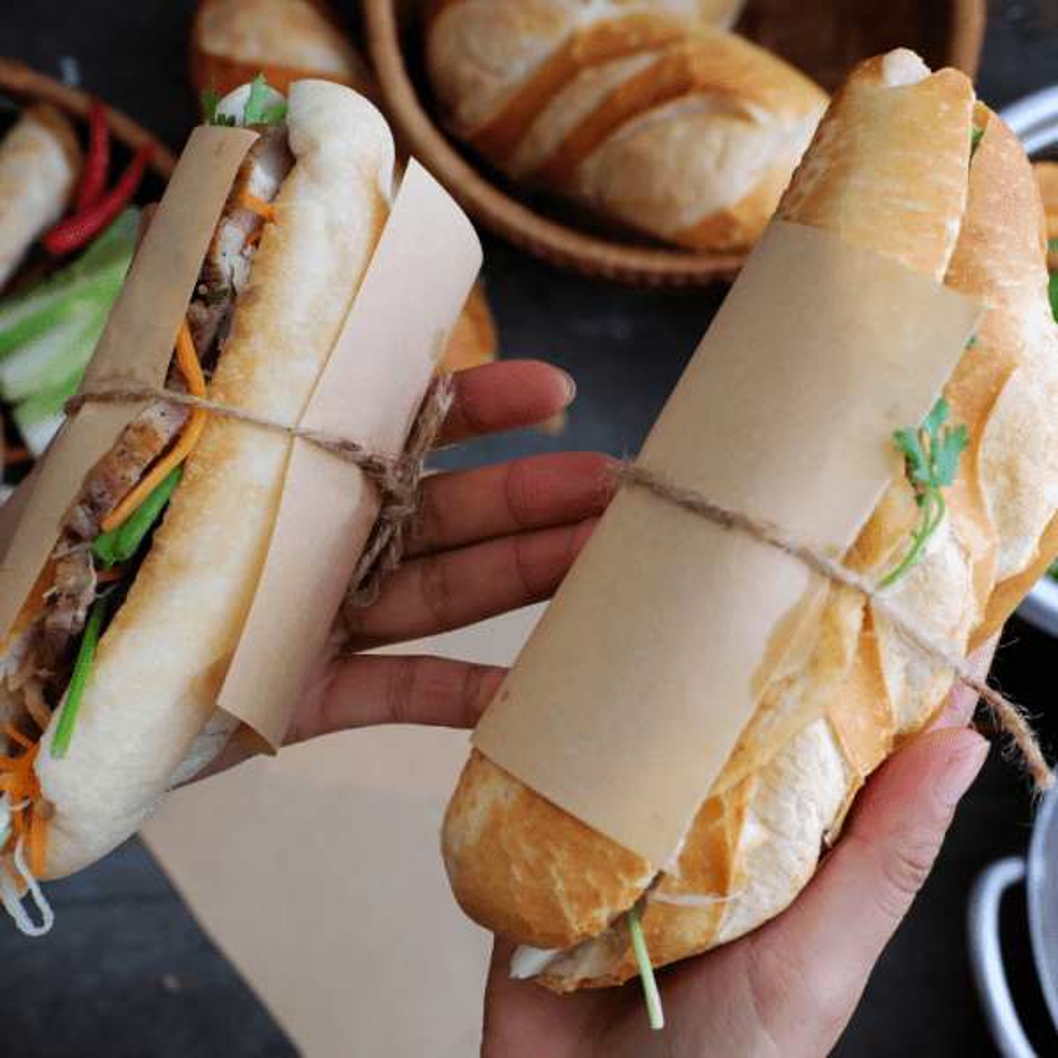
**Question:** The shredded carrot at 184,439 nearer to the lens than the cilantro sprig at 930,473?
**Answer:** Nope

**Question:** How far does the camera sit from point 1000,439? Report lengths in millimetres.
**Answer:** 263

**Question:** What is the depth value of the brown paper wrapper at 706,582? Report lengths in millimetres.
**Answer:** 243

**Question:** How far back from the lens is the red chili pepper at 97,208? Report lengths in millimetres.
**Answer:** 439

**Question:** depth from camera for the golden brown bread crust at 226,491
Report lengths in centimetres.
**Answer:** 28.4

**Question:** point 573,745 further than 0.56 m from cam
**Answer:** Nope

